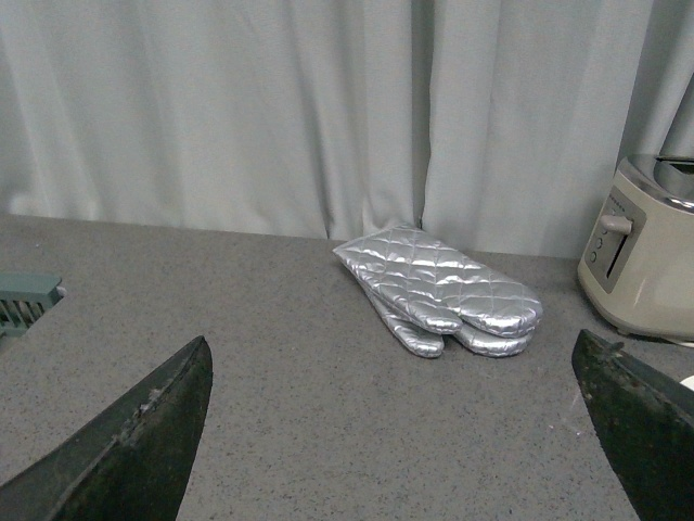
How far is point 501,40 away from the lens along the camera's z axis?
52.5 cm

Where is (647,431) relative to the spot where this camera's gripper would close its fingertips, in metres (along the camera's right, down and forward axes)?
(0.044, 0.011, -0.025)

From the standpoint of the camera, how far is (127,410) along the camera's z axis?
0.072m

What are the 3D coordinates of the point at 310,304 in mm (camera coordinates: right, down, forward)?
(-47, 49, 569)

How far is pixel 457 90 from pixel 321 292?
314mm

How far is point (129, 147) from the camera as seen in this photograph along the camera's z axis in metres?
0.656

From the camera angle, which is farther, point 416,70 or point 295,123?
point 295,123

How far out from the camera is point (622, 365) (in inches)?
3.28

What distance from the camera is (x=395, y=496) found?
0.355m

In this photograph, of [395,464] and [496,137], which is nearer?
[395,464]

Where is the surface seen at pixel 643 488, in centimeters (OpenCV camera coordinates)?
(5.5, 4.1, 7.9)

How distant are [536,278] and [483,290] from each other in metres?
0.151

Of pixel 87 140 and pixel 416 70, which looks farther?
pixel 87 140

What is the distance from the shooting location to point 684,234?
44.5 centimetres

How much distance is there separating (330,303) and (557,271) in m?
0.353

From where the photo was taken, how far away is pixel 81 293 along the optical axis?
57.5 centimetres

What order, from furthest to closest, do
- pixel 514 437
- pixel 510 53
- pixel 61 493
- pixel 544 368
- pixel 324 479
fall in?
1. pixel 510 53
2. pixel 544 368
3. pixel 514 437
4. pixel 324 479
5. pixel 61 493

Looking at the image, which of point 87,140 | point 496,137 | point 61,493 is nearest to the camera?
point 61,493

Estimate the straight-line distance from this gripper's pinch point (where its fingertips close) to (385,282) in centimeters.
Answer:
44.7

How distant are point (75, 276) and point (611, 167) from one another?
2.485 feet

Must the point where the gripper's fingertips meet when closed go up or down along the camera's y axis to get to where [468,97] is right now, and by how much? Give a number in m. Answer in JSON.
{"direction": "up", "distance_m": 0.234}

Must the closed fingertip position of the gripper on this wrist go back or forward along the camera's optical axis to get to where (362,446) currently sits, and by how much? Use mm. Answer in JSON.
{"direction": "forward", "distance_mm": 292}

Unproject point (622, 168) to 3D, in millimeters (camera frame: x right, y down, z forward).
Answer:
(330, -117, 512)

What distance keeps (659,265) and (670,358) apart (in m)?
0.118

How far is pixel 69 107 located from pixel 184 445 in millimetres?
709

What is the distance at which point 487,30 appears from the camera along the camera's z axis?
0.507m

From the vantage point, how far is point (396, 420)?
0.419 m
